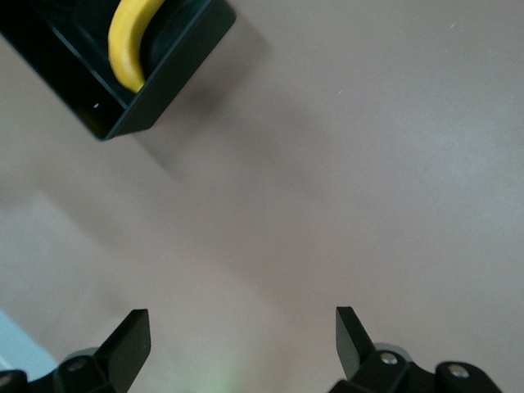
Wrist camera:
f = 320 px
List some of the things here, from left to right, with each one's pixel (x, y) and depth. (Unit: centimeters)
light blue object: [18, 350], 73.1 cm
black plastic bin: [65, 42], 50.0 cm
yellow banana: [131, 18], 41.9 cm

